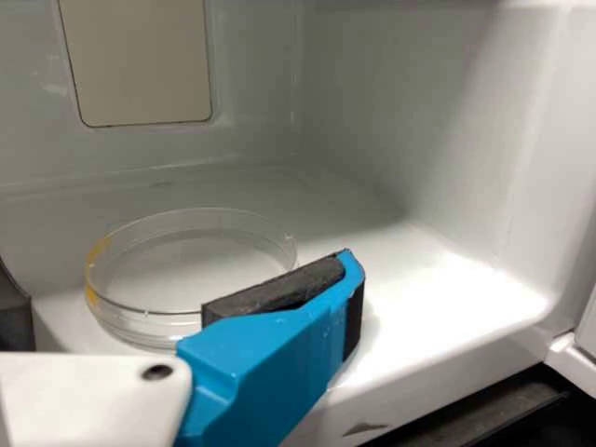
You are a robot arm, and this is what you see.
I need the actual distance from the white chamber floor @ <448, 279> to the cream rectangular panel @ <140, 60>, not the on-screen one. I need it in metres. Answer: roughly 0.270 m
How much distance separates the camera from the spot at <424, 112>? I need it in metres. Answer: roughly 0.246 m
what's the real distance the spot at <264, 20> to the spot at <521, 325>
I need it in metres. Answer: roughly 0.304 m
Please tell me the depth of the spot at <438, 74> as seen from the camera. I need it in metres. Answer: roughly 0.230 m
Estimate depth: the cream rectangular panel @ <140, 60>. I need it in metres. Answer: roughly 0.322 m
Is the white chamber floor @ <448, 279> less than 0.1 m out from the lens? (Y/N) Answer: N
Tell me if the spot at <414, 38> is nearer to the camera than 0.4 m. (Y/N) Answer: Y
